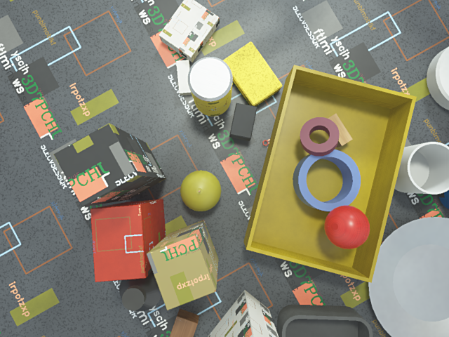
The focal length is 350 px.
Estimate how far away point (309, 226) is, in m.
0.618
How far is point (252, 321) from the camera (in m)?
0.478
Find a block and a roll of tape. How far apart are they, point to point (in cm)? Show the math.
Block: at (182, 76), depth ~ 61.6 cm
Roll of tape: at (347, 184), depth ~ 59.5 cm
Gap in the image plane ~ 33.8 cm
Depth gap = 61.6 - 59.5 = 2.1 cm
Straight-line distance = sqrt(gap in the image plane**2 + depth gap**2) = sqrt(33.8**2 + 2.1**2) = 33.9 cm
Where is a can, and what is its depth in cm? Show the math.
Pixel: (210, 86)
Edges: (189, 86), (231, 86)
Span in pixels = 231 - 189 = 42 px
True span ~ 6.2 cm
Distance = focal length * true span / span in pixels = 350 * 6.2 / 42 = 51.7 cm
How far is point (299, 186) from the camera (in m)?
0.573
